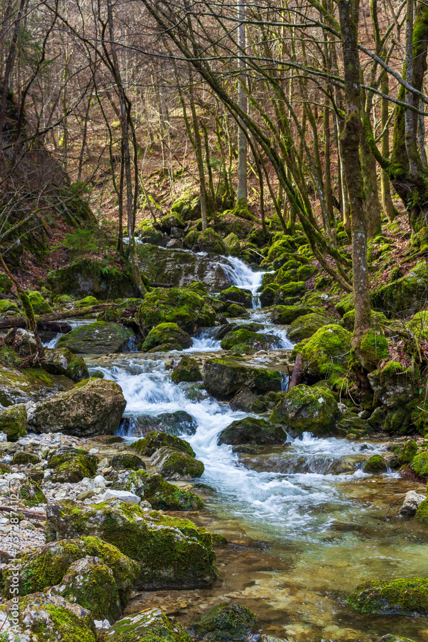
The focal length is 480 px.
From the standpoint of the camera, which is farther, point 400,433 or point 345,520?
point 400,433

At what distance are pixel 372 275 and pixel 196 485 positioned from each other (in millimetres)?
8485

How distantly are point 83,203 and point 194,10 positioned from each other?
9.78 meters

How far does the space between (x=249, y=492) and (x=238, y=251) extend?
1699 centimetres

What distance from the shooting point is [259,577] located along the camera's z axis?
341cm

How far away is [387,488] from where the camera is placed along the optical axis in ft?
17.0

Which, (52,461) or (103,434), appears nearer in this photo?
(52,461)

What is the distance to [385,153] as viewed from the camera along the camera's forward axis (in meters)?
15.7

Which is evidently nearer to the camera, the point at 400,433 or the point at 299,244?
the point at 400,433

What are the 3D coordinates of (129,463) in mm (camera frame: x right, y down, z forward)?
(-951, 1615, 5383)

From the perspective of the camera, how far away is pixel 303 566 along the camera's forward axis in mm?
3602

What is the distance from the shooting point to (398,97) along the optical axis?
37.9ft

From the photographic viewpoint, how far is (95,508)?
11.1 ft

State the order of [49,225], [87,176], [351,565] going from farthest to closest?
[87,176], [49,225], [351,565]

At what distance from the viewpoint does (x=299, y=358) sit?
29.8ft

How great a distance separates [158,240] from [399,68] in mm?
13060

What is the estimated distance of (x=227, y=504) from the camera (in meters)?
5.07

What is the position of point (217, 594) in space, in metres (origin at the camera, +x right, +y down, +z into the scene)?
(0.02, 1.83, 3.18)

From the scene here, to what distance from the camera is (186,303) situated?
13367mm

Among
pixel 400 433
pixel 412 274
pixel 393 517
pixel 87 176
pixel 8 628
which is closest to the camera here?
pixel 8 628

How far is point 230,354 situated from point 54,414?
5.00 m

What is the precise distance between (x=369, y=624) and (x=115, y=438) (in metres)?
4.69

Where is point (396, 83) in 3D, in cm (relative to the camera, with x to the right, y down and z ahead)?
(794, -1032, 2066)
